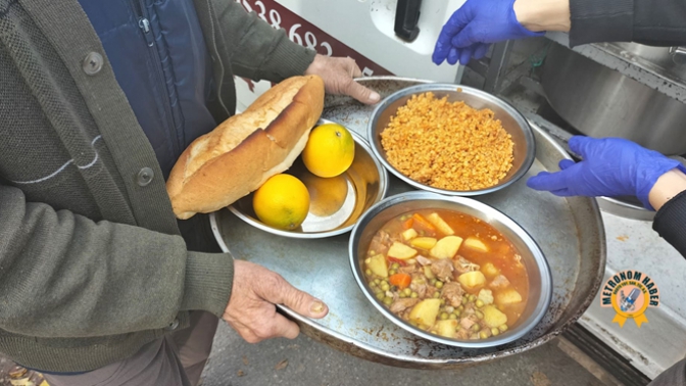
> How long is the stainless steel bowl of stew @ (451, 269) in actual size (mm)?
About 236 millimeters, I think.
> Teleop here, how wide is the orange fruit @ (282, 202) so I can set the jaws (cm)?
I'd estimate 6.5 centimeters.
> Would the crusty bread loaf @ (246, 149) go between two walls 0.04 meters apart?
no
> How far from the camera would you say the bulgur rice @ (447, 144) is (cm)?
About 78.3 centimeters from the camera.
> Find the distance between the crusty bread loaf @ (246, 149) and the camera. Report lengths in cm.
About 66.5 centimeters.
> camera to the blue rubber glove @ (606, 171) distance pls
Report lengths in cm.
Estimated at 70.2 centimeters.
